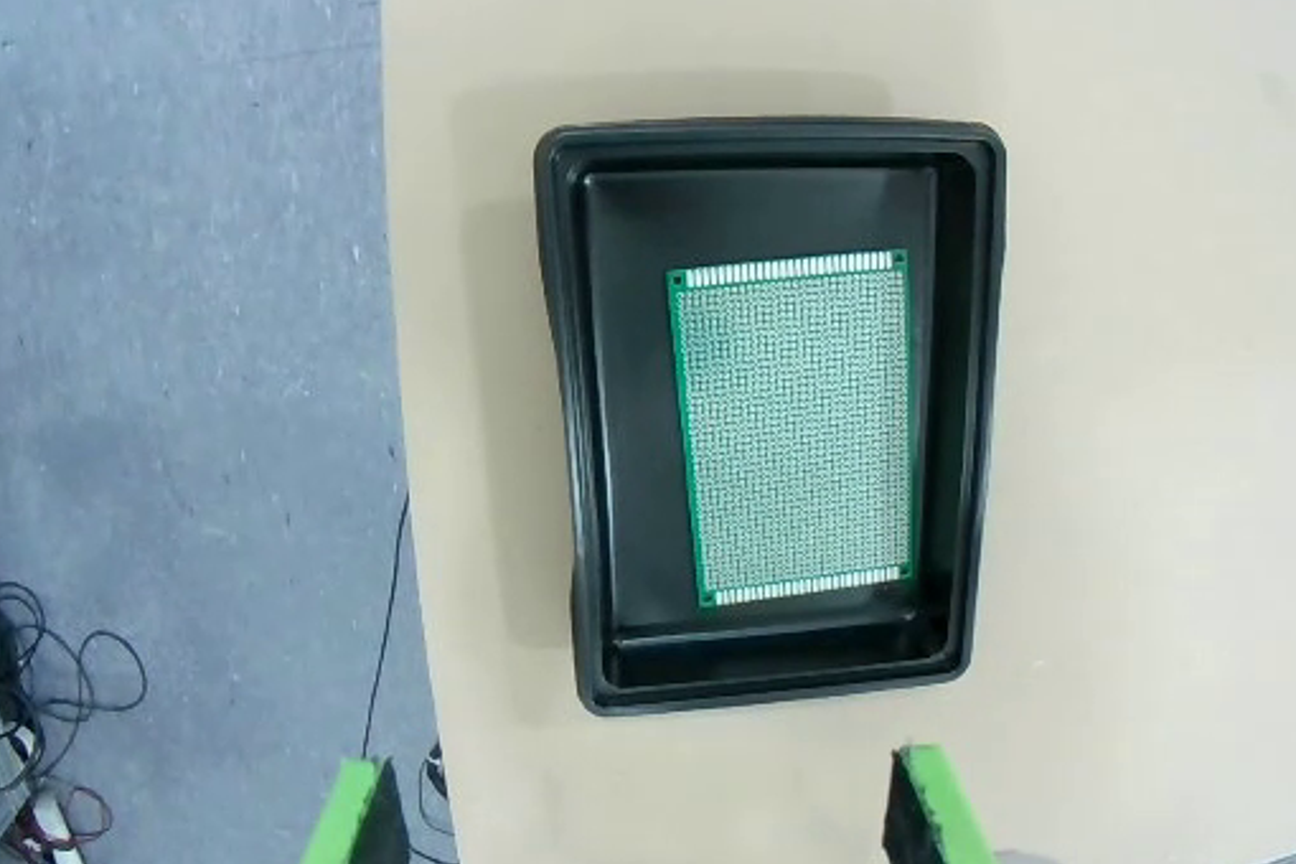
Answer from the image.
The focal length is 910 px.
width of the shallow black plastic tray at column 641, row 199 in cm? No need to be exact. The real width of the shallow black plastic tray at column 641, row 199 is roughly 13 centimeters.
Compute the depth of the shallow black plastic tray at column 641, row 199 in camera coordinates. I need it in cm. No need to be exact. Along the camera's viewing axis, the shallow black plastic tray at column 641, row 199 is 27 centimeters out.
